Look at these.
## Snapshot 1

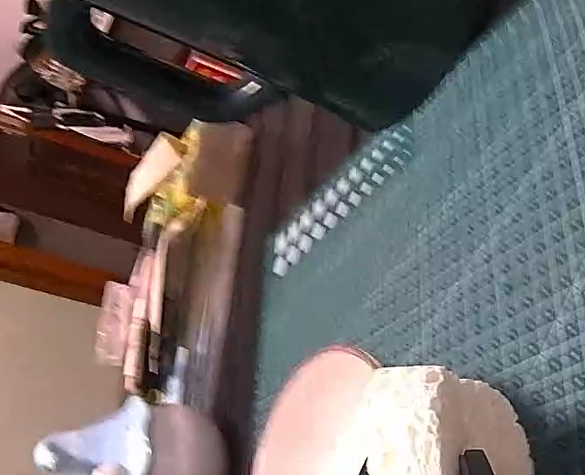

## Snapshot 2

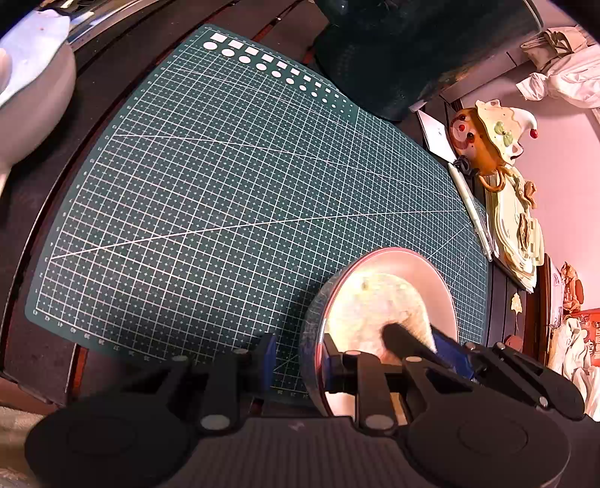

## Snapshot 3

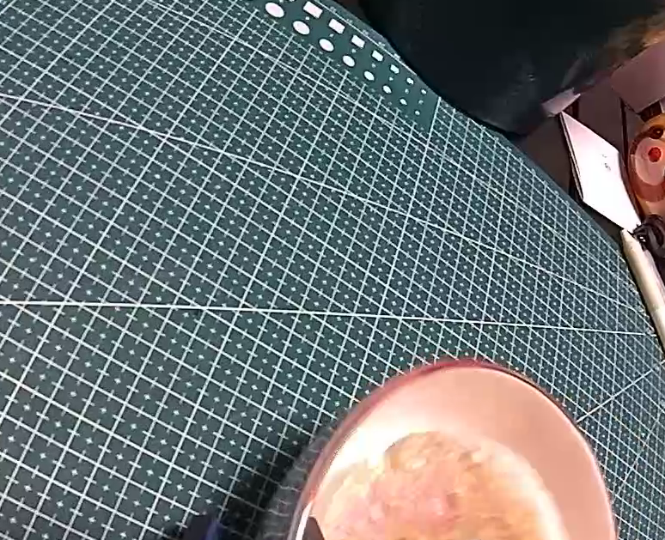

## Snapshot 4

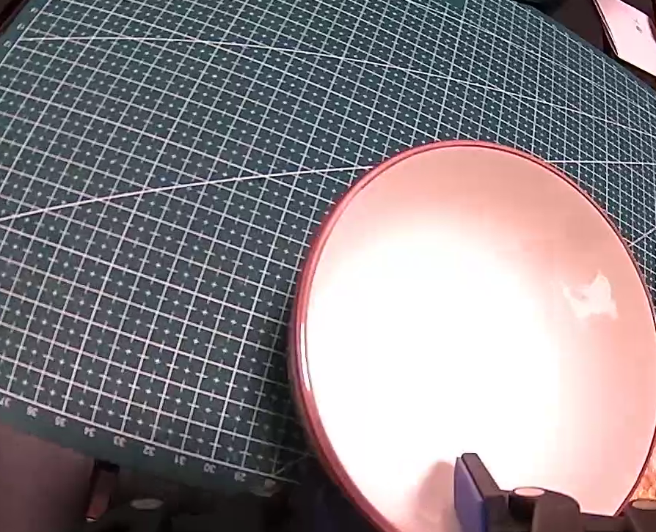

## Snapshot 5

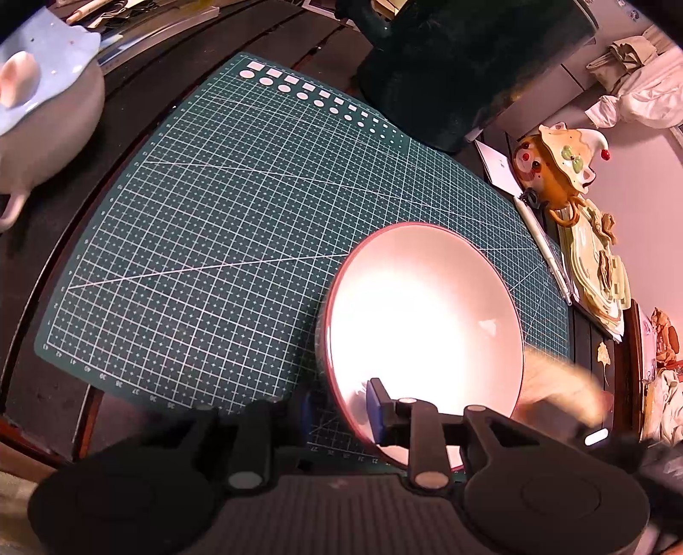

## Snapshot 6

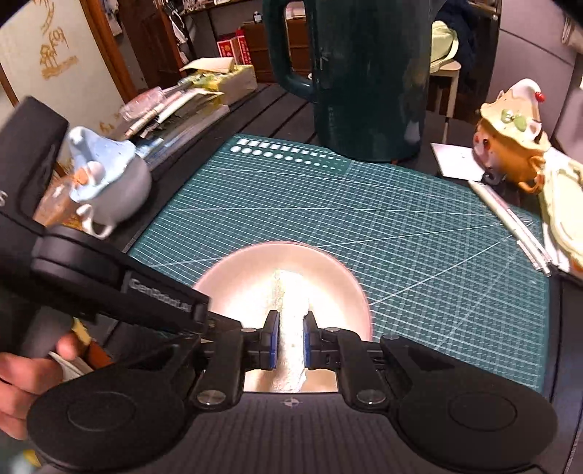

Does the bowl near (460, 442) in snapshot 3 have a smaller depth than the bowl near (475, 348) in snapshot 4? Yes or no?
No

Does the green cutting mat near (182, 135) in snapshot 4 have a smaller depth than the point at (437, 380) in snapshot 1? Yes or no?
No

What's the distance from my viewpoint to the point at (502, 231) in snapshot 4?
14.9 cm

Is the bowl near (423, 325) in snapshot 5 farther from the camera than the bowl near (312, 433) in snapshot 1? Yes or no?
No

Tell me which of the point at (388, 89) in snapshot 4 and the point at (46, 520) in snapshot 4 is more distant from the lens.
The point at (388, 89) in snapshot 4

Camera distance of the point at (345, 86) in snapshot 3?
28.3 cm

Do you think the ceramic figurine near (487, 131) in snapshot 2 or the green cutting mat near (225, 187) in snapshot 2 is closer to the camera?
The green cutting mat

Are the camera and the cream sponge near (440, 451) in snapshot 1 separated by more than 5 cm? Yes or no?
Yes

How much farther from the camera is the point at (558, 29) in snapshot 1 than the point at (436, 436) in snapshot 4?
14.6 cm

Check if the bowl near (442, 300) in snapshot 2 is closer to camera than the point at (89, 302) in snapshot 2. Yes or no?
No

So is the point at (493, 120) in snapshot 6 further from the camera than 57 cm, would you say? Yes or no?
No

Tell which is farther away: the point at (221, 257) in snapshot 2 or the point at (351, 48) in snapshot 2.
The point at (351, 48) in snapshot 2

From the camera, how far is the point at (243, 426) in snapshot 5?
8.2 cm

